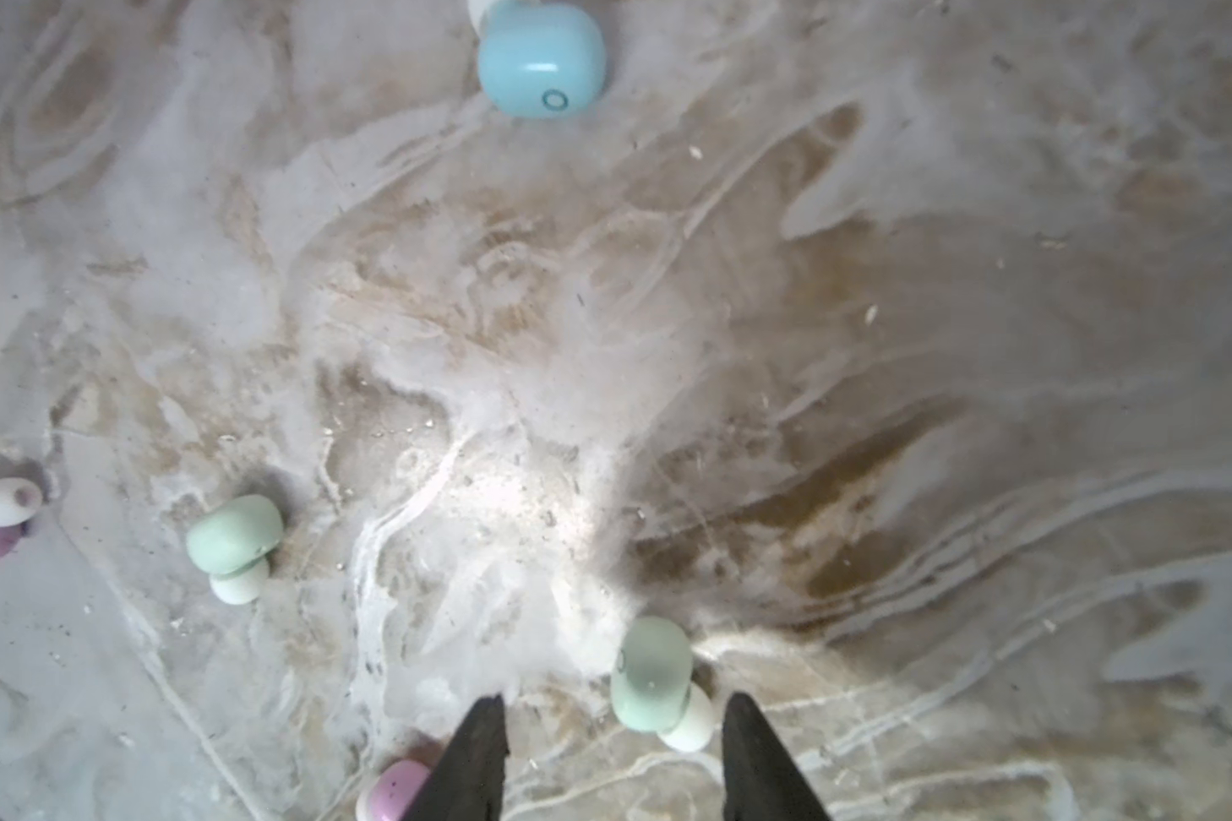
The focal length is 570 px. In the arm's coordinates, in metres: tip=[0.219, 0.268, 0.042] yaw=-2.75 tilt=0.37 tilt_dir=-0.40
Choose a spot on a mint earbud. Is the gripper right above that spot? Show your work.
Mint earbud: at (653, 674)
Going straight down, the gripper lands at: (650, 640)
Offset right in the image ≈ 0.001 m
Offset up in the image ≈ -0.005 m
Image right, in the arm's axes = (cos(yaw), sin(yaw)) = (cos(-2.75), sin(-2.75)) = (-0.924, -0.382)
Image up, in the arm's axes = (-sin(yaw), cos(yaw)) = (0.382, -0.924)
Move = offset right · image right + offset up · image up = 0.001 · (-0.924, -0.382) + (-0.005) · (0.382, -0.924) = (-0.003, 0.004) m
Target = tip + move = (0.219, 0.268) + (-0.003, 0.004) = (0.216, 0.272) m
Distance to move = √((-0.003)² + 0.004²) = 0.005 m
Lined up (within 0.02 m)? 0.005 < 0.02, so yes
